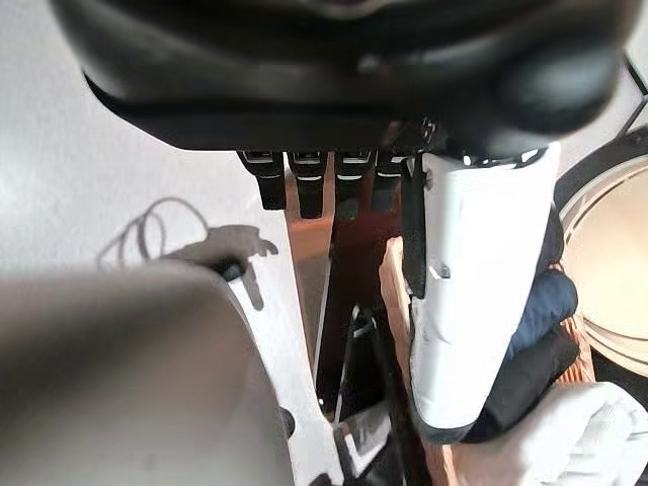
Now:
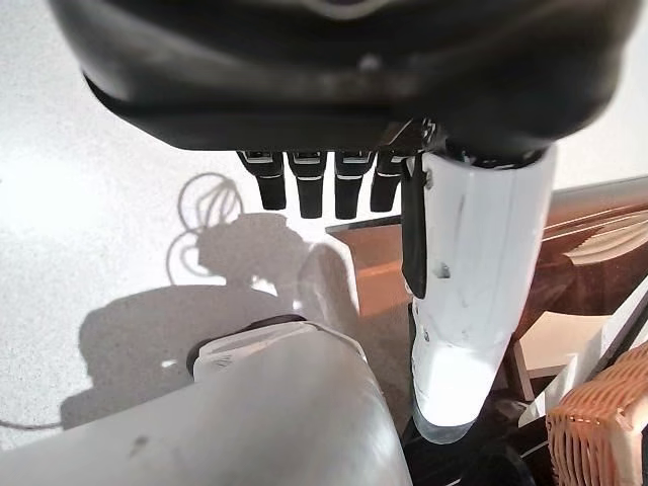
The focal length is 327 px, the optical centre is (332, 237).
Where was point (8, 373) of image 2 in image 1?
out of view
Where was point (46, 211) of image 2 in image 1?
out of view
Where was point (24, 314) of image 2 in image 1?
out of view
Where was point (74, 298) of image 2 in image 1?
[29, 246]
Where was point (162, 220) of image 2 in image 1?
[109, 176]
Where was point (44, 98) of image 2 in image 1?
out of view
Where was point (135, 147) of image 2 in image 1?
[79, 110]
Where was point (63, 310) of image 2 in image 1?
[19, 257]
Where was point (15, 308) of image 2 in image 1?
out of view
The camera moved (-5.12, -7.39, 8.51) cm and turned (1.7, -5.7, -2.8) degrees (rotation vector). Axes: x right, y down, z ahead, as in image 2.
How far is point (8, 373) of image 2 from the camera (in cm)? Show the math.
In image 1: out of view, so can't triangulate
Estimated depth ≈ 41.0 cm
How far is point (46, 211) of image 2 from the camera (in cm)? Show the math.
In image 1: out of view, so can't triangulate
Estimated depth ≈ 44.9 cm
